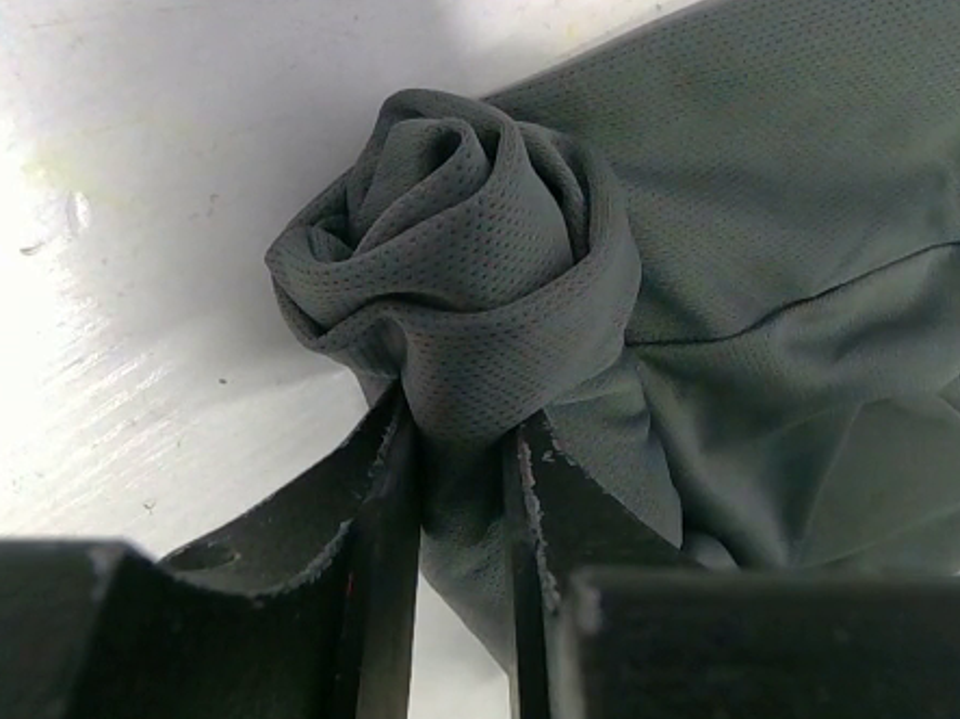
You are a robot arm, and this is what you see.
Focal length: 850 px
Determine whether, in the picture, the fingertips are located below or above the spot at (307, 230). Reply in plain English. The fingertips appear below the spot at (307, 230) in the picture.
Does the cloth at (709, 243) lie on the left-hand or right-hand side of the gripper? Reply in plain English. I'd say right.
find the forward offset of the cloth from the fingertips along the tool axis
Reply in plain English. Roughly 0.034 meters.
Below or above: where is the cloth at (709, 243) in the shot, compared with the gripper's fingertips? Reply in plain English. In the shot, the cloth at (709, 243) is above the gripper's fingertips.
